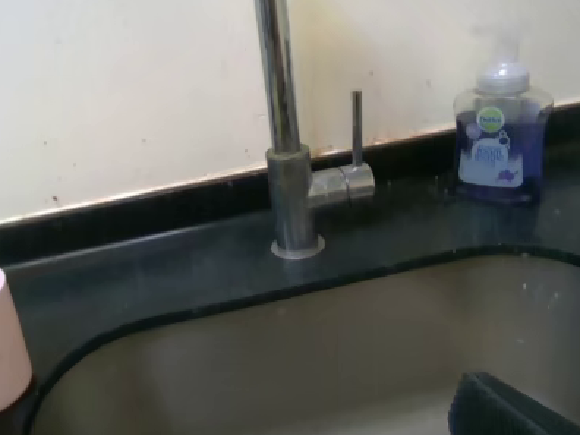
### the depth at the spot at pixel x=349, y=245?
44.2 cm

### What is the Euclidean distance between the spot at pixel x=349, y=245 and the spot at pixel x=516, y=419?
35.9 cm

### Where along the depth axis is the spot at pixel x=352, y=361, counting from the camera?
42.6 cm

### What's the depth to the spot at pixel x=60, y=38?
40.7 cm

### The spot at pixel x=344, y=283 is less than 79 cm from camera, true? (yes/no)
yes

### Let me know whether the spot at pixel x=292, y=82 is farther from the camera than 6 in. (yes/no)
yes

